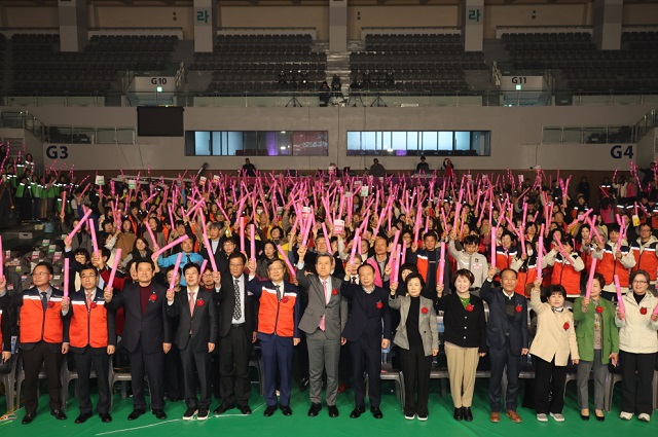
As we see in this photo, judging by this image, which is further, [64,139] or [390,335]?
[64,139]

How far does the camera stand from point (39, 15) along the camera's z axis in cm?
2723

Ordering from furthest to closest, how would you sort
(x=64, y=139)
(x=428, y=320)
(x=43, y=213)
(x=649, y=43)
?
(x=649, y=43)
(x=64, y=139)
(x=43, y=213)
(x=428, y=320)

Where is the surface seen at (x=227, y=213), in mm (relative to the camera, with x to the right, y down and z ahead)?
(-1848, -94, 10656)

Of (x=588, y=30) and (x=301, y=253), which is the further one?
(x=588, y=30)

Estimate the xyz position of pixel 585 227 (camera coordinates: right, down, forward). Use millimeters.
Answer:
(3491, 126, 7949)

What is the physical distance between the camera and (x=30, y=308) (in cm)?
552

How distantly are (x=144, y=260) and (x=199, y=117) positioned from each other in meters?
16.5

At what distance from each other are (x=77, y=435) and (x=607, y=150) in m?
19.4

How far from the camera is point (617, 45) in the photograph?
25.2 metres

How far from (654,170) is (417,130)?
845 cm

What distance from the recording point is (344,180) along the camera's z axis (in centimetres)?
1620

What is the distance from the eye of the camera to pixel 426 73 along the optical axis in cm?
2370

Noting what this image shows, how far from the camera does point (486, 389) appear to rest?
6441mm

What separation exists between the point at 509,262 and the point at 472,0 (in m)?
21.1

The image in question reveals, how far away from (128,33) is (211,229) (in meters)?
23.2

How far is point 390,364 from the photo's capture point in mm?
6227

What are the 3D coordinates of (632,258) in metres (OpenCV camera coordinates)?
(3.68, 0.49, 7.07)

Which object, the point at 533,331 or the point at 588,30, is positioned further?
the point at 588,30

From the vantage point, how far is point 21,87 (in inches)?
923

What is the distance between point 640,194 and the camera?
50.5 feet

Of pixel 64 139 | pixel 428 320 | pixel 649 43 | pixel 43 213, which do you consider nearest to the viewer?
pixel 428 320

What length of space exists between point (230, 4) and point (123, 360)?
24425 millimetres
